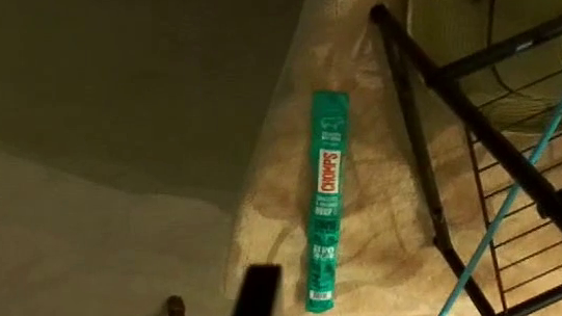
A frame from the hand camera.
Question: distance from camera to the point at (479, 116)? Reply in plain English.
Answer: The distance from the camera to the point at (479, 116) is 514 mm.

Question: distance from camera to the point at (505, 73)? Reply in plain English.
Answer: The distance from the camera to the point at (505, 73) is 678 mm.

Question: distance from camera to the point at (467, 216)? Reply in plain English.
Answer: The distance from the camera to the point at (467, 216) is 819 mm.

